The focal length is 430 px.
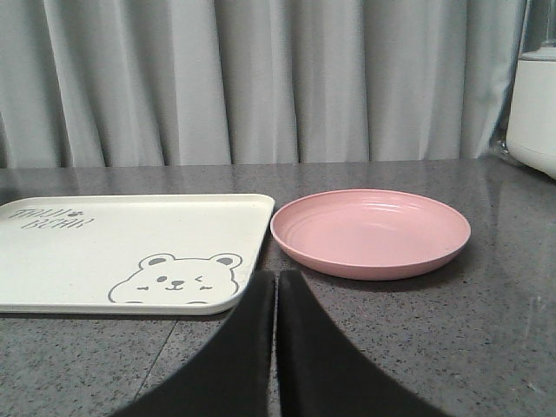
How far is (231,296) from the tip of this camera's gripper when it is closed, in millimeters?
240

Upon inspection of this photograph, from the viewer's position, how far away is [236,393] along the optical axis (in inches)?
2.48

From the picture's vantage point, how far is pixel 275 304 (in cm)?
9.9

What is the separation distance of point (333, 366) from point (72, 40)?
853 millimetres

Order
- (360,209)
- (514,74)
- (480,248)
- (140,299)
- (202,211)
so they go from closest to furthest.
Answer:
1. (140,299)
2. (480,248)
3. (360,209)
4. (202,211)
5. (514,74)

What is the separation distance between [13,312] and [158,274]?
0.399 ft

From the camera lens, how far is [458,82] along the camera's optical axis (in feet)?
2.395

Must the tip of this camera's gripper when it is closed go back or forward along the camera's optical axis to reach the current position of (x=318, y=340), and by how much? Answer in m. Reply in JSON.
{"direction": "back", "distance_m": 0.039}

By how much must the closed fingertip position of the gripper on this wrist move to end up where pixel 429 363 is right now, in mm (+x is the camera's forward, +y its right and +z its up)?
(168, 101, -83)

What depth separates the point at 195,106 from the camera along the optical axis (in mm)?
782

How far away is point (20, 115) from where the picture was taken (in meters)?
0.827

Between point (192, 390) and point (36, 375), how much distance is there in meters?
0.295

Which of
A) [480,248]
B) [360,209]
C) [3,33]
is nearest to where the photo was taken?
[480,248]

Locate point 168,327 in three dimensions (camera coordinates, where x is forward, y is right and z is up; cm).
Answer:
(33.9, -8.6, -10.5)

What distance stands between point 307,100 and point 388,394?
74.6cm

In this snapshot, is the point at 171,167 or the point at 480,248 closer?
the point at 480,248

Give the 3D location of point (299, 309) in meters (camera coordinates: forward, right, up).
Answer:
(0.093, 0.005, -0.025)

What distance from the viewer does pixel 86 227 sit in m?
0.540

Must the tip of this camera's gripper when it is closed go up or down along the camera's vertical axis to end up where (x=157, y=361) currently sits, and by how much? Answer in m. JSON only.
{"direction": "down", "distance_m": 0.088}

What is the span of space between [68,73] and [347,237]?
0.616 m

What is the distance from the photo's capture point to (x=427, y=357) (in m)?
0.294

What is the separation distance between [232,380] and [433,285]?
346 mm

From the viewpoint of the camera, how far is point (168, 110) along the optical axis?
809mm

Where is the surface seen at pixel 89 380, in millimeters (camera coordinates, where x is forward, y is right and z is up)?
(291, -127, -125)

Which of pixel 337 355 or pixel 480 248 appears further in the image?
pixel 480 248

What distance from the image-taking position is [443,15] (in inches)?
27.17

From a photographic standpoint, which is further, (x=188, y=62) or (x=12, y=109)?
(x=12, y=109)
